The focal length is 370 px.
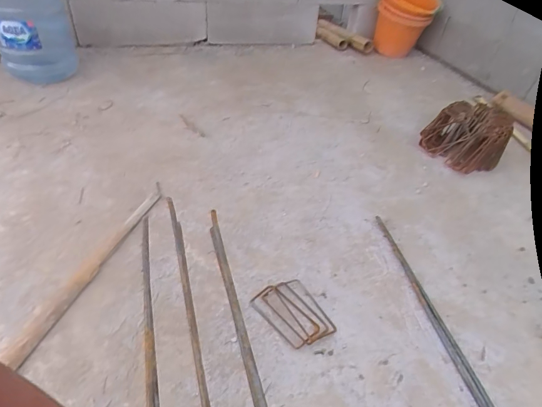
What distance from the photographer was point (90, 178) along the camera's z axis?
122.1 cm

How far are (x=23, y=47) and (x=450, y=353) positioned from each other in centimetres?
187.0

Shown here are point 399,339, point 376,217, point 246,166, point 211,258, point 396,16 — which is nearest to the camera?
point 399,339

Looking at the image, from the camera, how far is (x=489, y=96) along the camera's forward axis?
1.748 meters

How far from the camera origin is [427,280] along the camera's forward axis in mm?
907

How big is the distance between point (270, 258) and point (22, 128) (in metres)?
1.141

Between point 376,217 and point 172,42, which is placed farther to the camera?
point 172,42

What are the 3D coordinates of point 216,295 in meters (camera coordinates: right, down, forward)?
(-0.125, 0.210, 0.841)

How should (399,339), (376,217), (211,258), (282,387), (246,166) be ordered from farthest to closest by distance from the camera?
(246,166) > (376,217) > (211,258) > (399,339) > (282,387)

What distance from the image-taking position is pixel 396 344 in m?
0.777

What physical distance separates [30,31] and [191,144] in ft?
2.652

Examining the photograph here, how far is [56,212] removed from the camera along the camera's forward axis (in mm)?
1071

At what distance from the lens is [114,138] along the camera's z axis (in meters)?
1.398

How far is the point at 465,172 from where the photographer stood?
4.142 ft

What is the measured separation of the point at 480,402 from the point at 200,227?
0.737 metres

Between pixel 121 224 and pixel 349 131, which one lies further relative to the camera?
pixel 349 131

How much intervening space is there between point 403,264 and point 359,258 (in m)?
0.112

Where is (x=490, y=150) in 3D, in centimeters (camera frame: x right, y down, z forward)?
(75.4, -18.1, 126.1)

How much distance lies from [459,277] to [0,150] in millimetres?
1493

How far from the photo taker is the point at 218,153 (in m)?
1.432

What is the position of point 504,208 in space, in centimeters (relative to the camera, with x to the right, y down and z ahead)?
(73.4, 1.5, 115.8)

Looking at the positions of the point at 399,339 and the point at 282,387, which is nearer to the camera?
the point at 282,387

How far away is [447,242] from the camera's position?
1018 mm
